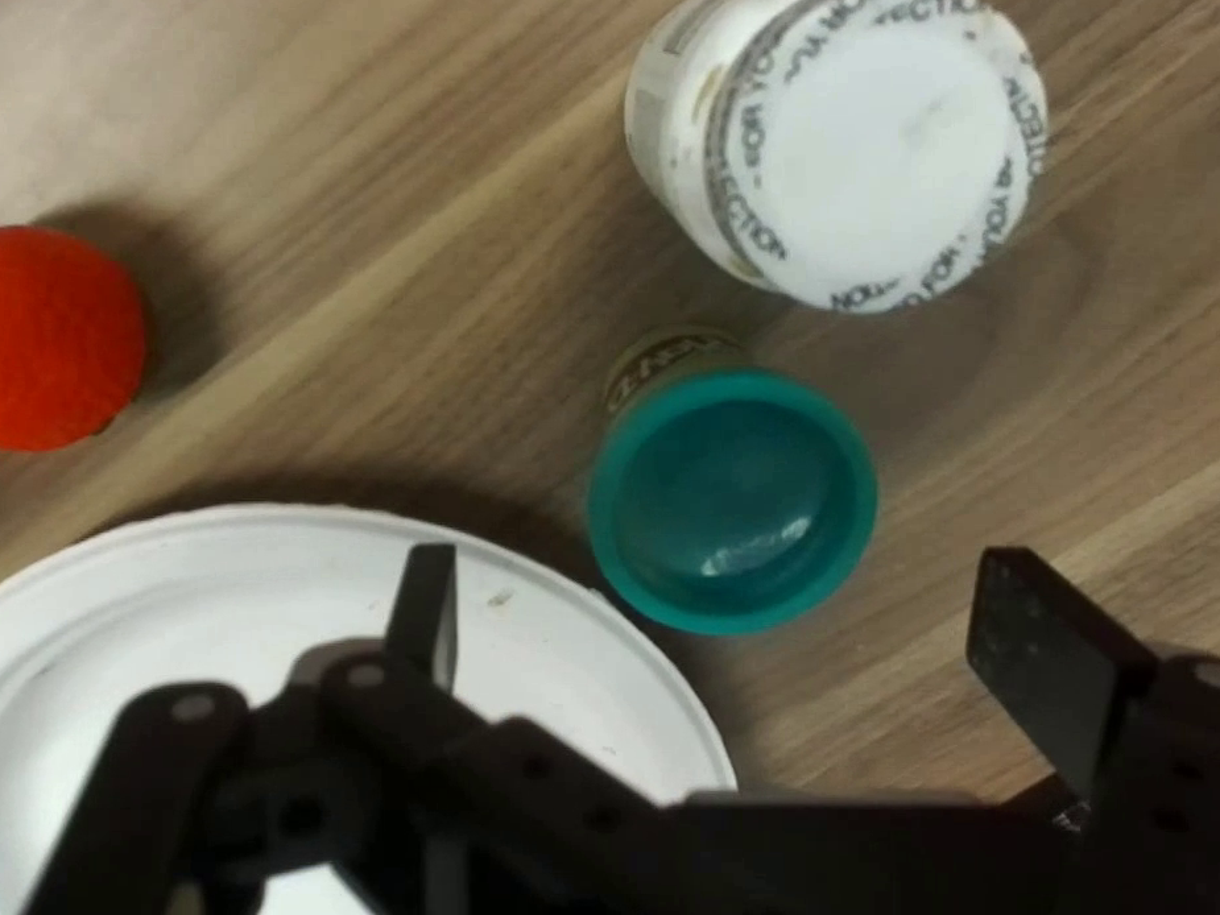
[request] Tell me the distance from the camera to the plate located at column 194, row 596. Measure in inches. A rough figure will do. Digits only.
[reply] 9
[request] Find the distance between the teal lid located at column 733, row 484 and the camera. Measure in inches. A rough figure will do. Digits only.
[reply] 7
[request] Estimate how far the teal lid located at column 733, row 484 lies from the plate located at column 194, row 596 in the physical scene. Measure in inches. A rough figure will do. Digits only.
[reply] 5
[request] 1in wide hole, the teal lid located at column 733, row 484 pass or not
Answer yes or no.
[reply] no
